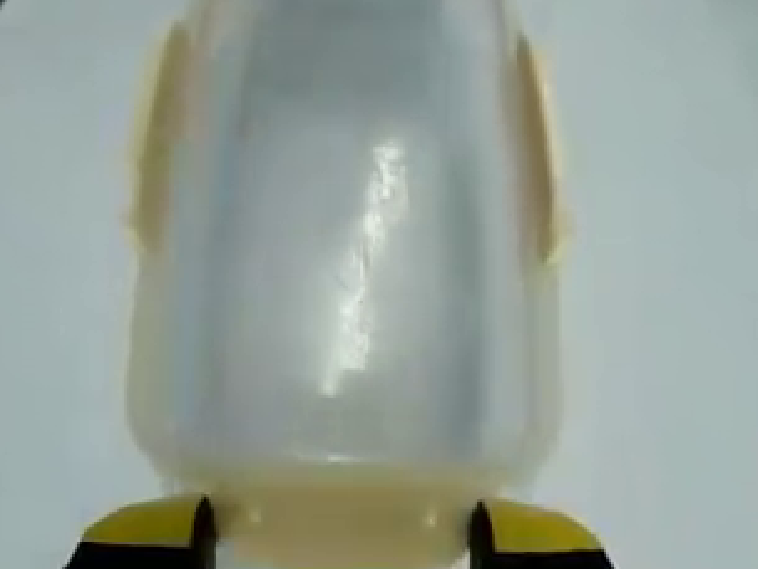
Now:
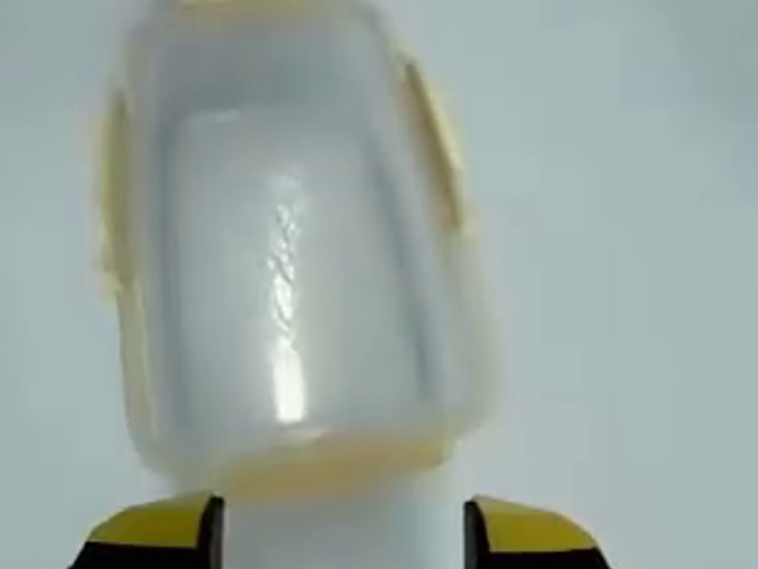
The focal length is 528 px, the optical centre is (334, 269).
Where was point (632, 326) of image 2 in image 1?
[693, 396]
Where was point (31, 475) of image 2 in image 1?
[30, 428]
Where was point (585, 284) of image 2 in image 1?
[655, 341]
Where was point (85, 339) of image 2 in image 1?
[115, 297]
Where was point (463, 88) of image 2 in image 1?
[566, 105]
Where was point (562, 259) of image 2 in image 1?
[638, 310]
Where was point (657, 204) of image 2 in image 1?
[742, 270]
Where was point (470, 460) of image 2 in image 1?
hidden
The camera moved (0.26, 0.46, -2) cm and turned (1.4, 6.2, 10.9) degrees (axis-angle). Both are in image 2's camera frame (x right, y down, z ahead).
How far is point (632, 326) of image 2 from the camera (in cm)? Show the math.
In image 1: (693, 396)
Lens distortion: too large to triangulate
Depth ≈ 22.8 cm
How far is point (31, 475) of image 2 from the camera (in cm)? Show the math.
In image 1: (30, 428)
Lens distortion: too large to triangulate
Depth ≈ 18.4 cm
